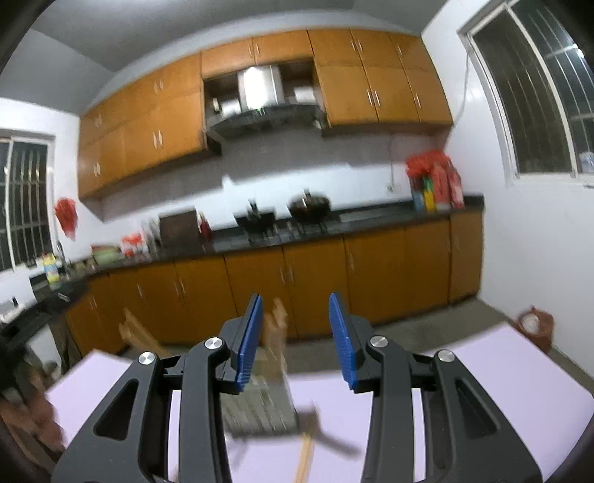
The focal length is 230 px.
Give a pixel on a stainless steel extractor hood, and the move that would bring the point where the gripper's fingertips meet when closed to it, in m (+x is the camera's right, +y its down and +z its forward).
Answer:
(260,100), offset (-0.284, -1.117, 1.372)

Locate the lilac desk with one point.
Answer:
(482, 372)

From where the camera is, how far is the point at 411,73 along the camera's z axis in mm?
1382

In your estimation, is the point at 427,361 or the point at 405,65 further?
the point at 405,65

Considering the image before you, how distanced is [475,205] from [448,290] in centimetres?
71.5

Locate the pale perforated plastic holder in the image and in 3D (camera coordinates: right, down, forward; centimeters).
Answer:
(260, 405), at (-5.3, 23.5, 26.5)

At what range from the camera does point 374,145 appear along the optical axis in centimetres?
186.3

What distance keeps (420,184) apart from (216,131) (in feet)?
5.80

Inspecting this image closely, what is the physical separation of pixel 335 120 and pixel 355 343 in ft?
5.54

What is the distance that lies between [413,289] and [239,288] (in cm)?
122.0

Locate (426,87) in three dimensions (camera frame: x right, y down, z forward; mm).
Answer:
(1119, -1331, 1400)

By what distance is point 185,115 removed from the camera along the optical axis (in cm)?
145.0

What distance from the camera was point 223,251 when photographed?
1.42 metres

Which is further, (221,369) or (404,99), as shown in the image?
(404,99)

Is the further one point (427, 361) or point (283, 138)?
point (283, 138)

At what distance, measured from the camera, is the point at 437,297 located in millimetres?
1488

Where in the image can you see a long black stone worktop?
(371, 219)

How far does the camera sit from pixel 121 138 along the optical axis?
1462mm

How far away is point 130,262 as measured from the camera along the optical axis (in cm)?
150.6

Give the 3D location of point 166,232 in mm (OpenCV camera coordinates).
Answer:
(-1228, -90, 1906)

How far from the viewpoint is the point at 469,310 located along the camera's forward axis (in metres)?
1.40
